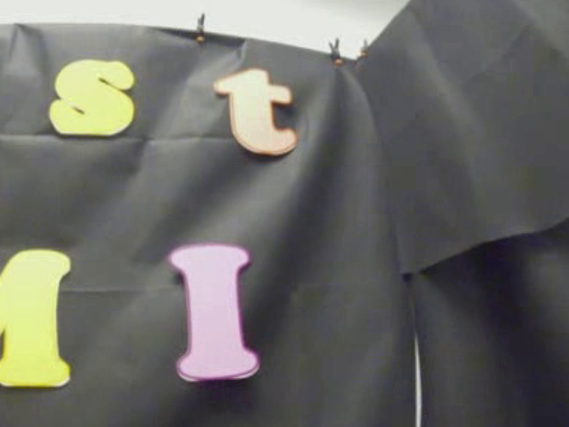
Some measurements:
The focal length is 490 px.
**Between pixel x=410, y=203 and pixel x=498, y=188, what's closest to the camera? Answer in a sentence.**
Looking at pixel x=410, y=203 and pixel x=498, y=188, the camera sits closer to pixel x=498, y=188.

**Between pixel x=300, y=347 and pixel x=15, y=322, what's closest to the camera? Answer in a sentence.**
Looking at pixel x=300, y=347 and pixel x=15, y=322, the camera sits closer to pixel x=15, y=322.

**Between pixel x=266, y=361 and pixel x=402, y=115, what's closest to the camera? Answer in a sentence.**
Looking at pixel x=266, y=361 and pixel x=402, y=115, the camera sits closer to pixel x=266, y=361.

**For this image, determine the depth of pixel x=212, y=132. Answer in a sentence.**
In camera coordinates, pixel x=212, y=132 has a depth of 1097 millimeters.

